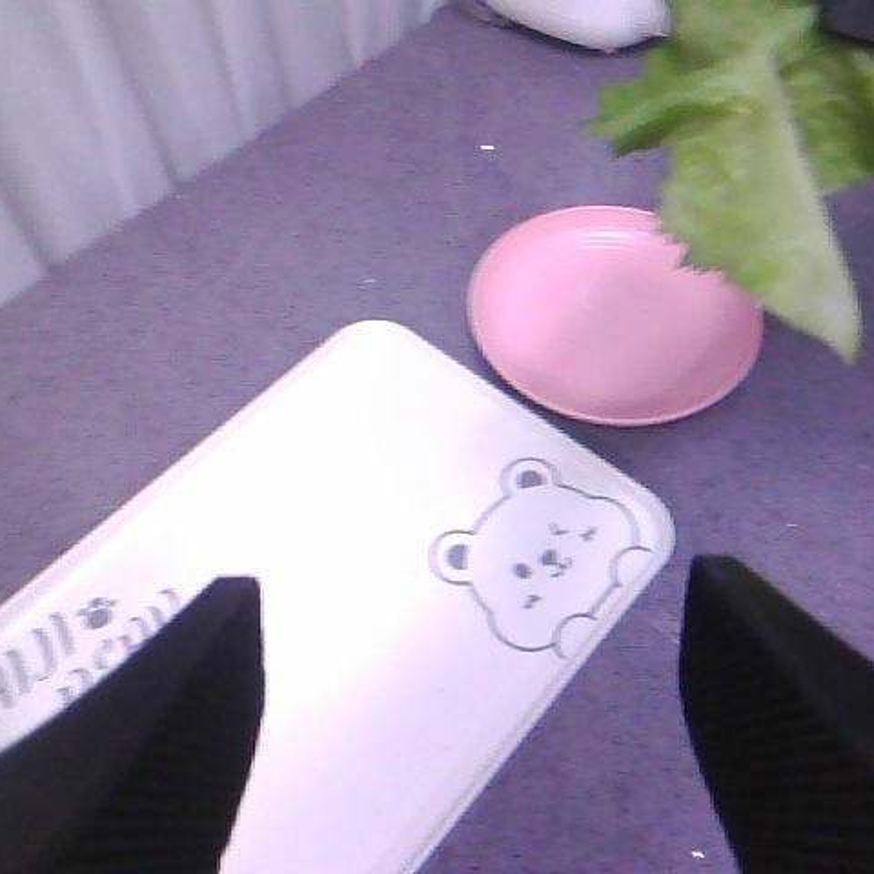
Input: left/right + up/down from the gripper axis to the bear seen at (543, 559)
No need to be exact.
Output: The sideways and vertical offset from the gripper's axis to the bear seen at (543, 559) is 2in right and 8in down.
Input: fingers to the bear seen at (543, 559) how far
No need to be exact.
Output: The distance from the fingertips to the bear seen at (543, 559) is 16in.
